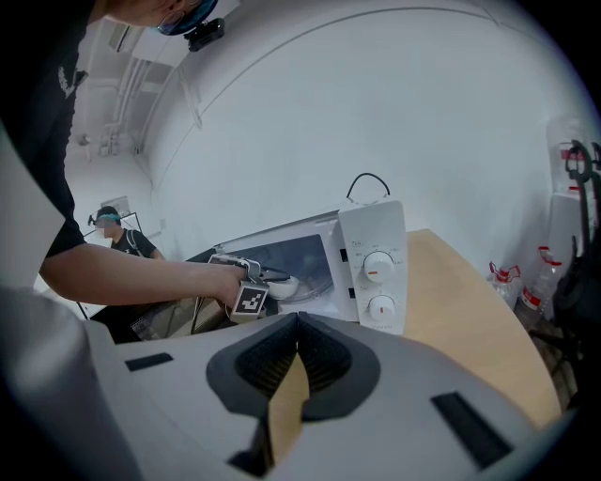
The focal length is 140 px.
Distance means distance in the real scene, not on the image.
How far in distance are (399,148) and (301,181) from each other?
0.518 m

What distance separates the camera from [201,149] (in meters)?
0.924

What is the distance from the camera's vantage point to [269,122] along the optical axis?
2.218 feet

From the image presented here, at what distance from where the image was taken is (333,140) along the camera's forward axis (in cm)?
60.7

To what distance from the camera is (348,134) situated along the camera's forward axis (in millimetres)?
572

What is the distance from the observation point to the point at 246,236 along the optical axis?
29.0cm

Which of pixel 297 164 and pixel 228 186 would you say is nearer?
pixel 297 164

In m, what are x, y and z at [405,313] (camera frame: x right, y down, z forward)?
(0.160, 0.112, 0.173)

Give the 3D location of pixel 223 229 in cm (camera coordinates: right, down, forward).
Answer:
(-65.5, -8.9, 112.6)

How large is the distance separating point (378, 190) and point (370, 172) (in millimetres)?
95

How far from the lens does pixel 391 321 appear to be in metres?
0.185

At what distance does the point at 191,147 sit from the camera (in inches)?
37.84

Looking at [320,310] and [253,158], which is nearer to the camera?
[320,310]

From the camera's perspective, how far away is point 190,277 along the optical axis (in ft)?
0.612

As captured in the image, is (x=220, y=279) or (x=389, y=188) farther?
(x=389, y=188)

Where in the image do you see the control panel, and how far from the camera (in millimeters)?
(371, 229), 156 millimeters

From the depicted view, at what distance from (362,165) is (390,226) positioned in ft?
1.986

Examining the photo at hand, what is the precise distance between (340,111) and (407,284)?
0.787 metres
